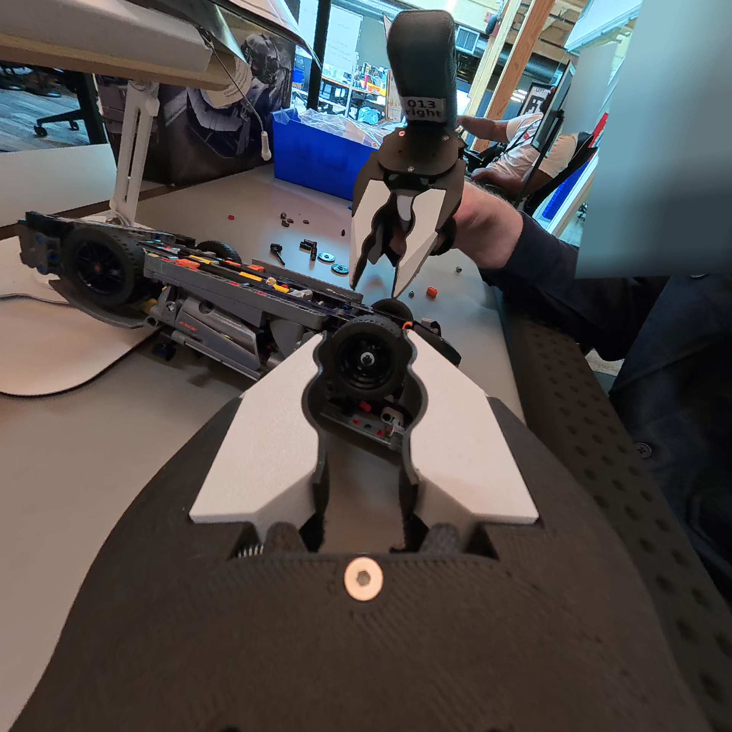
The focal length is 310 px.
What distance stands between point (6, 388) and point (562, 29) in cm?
769.3

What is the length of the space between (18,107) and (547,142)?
150.97 inches

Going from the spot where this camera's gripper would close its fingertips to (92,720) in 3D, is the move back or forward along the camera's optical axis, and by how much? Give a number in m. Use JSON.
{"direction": "back", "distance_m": 0.115}

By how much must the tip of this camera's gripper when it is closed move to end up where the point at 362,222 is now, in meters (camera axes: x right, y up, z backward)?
(-0.003, 0.113, -0.122)

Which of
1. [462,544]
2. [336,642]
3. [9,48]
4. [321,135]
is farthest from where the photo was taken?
[321,135]

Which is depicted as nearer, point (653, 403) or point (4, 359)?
point (4, 359)

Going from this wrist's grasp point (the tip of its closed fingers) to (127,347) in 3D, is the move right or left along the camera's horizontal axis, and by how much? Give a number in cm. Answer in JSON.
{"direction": "left", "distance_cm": 17.2}

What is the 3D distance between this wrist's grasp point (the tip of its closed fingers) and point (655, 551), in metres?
0.234

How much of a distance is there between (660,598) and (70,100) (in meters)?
4.640

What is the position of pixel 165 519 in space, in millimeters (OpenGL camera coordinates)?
(-40, -31, -61)

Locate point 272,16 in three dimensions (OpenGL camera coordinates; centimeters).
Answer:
(-7.5, 28.3, -24.8)

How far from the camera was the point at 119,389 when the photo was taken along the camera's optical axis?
0.201 meters

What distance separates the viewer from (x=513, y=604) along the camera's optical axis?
0.152 feet

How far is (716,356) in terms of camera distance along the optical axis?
0.264 m

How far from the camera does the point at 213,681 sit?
0.130 ft

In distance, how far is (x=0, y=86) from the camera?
262.0 cm

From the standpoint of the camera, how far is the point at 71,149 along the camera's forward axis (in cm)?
44.9

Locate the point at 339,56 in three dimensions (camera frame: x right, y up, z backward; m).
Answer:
(-0.381, 4.457, -4.419)

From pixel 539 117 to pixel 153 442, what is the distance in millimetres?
2670

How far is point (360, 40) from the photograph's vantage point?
441.9cm

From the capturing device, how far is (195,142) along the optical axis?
1.514ft

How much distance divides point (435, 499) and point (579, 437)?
25.6 cm

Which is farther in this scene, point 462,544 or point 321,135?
point 321,135

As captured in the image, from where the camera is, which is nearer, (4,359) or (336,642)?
(336,642)

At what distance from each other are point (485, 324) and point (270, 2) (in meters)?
0.376

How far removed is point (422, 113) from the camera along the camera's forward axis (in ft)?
0.863

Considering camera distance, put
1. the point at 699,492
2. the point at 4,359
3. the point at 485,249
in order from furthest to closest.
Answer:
1. the point at 485,249
2. the point at 699,492
3. the point at 4,359
